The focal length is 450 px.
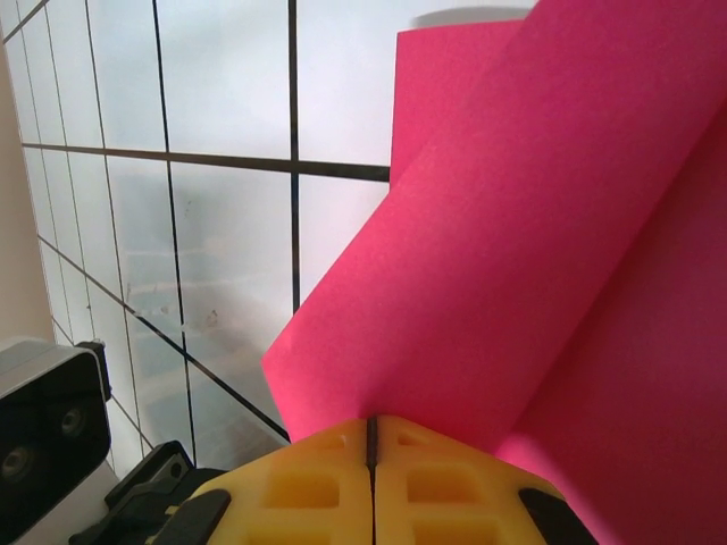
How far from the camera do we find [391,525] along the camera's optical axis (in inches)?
2.16

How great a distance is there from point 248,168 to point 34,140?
0.405 metres

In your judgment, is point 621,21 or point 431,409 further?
point 431,409

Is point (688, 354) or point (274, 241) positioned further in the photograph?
point (274, 241)

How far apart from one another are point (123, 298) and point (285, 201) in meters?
0.213

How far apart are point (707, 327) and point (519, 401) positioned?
1.21 inches

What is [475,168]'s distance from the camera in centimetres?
6.7

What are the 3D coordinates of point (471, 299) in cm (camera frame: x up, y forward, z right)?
(-0.4, 7.3, 1.8)

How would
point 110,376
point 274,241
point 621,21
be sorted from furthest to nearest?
1. point 110,376
2. point 274,241
3. point 621,21

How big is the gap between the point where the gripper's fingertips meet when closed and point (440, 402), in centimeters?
2.0

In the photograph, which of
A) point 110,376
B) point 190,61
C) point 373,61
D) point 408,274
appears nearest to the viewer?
point 408,274

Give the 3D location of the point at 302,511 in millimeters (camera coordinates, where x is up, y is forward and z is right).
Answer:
(-31, 58, -8)

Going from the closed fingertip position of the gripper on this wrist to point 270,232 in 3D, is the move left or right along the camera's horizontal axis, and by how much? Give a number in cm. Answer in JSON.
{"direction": "left", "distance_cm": 3.4}

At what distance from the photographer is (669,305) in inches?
2.69

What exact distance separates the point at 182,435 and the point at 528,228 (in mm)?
255

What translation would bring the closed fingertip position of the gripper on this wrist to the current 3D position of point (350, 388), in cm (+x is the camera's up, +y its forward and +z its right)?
(1.1, 0.3, -0.5)

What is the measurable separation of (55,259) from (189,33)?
396mm

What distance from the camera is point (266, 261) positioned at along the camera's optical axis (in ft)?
0.524

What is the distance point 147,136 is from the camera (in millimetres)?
221

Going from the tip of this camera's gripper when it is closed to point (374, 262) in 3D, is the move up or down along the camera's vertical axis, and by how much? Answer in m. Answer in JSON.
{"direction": "up", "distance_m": 0.037}

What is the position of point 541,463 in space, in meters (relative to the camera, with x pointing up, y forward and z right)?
(-0.037, 0.087, 0.035)

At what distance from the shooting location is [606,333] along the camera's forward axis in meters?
0.074

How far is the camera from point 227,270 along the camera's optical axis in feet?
0.600

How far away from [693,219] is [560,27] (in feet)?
0.108

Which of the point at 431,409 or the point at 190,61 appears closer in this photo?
the point at 431,409

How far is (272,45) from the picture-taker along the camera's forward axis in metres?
0.135

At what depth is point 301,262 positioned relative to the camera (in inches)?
5.67
